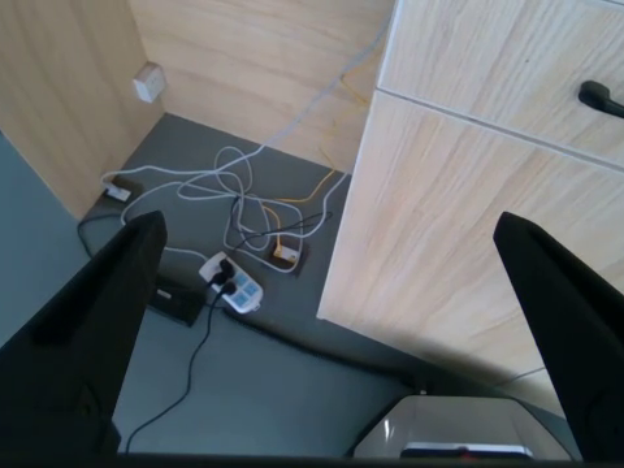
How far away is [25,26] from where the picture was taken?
0.78 metres

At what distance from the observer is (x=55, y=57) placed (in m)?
0.85

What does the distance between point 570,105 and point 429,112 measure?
11.5 cm

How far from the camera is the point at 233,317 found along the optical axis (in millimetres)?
1001

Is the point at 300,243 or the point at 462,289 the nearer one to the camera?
the point at 462,289

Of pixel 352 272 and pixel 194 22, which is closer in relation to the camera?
pixel 352 272

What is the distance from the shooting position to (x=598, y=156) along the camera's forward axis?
0.39 m

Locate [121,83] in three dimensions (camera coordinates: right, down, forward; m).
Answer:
(-0.458, -0.362, 1.039)

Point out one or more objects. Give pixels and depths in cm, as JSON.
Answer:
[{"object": "cabinet", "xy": [458, 222], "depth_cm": 53.6}, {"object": "white power strip", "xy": [234, 289], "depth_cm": 101.0}]

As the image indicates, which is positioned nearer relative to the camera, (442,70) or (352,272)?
(442,70)

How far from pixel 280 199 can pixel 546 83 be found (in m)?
0.83

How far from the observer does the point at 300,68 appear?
95.8 centimetres

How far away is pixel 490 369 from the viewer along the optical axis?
0.88 meters

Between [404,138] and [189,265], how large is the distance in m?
0.73

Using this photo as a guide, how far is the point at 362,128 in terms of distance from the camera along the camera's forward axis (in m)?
1.03

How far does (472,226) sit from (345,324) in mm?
482

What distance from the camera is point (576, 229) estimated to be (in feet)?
1.56

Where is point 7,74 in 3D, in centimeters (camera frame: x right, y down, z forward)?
(-55.3, -28.9, 77.9)
